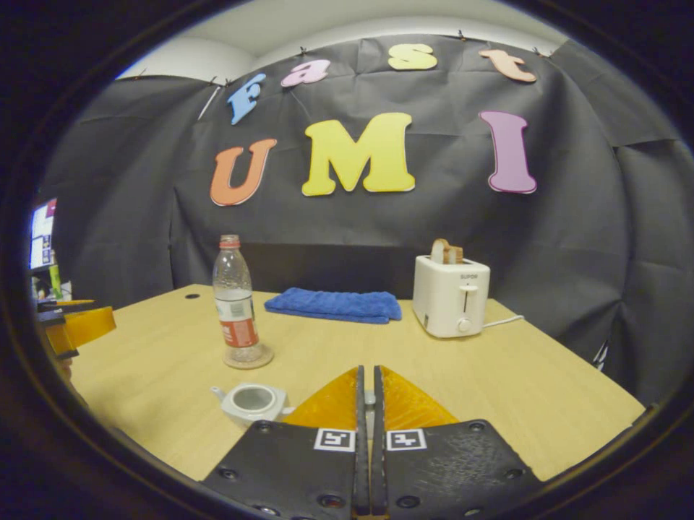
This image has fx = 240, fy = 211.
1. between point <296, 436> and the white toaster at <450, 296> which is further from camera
white toaster at <450, 296>
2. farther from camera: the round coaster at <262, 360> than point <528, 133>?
no
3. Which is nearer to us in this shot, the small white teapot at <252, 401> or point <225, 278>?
small white teapot at <252, 401>
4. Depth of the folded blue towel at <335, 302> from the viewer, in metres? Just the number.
0.658
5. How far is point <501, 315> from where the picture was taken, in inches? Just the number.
20.8
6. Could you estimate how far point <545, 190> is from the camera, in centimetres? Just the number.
48.8
